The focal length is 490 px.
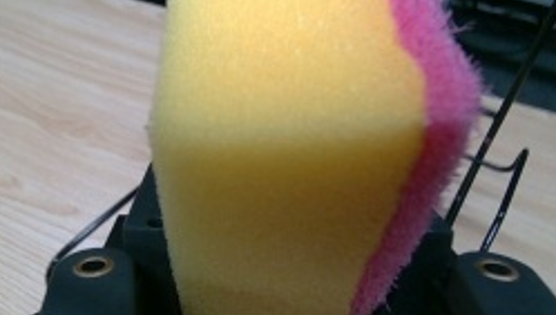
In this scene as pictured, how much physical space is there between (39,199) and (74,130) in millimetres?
65

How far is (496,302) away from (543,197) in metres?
0.274

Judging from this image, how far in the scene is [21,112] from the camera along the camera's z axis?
33.6 centimetres

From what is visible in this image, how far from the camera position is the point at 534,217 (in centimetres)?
29.6

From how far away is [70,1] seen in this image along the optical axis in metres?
0.461

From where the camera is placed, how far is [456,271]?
0.076 metres

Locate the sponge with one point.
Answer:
[291,155]

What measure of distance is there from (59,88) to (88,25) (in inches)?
3.82

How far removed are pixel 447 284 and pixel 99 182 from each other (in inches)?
10.02

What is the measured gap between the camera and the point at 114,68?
0.384 meters

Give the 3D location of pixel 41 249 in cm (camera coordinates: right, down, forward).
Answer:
(-13.0, 5.0, 25.3)

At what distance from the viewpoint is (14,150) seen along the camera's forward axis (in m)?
0.307

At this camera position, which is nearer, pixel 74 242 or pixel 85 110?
pixel 74 242

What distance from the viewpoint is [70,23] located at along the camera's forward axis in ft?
1.415

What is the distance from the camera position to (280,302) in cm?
6.0

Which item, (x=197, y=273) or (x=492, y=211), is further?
(x=492, y=211)

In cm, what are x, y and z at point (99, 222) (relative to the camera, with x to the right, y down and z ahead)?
(-10.0, 3.6, 26.2)

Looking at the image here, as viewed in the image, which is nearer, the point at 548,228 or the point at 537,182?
the point at 548,228
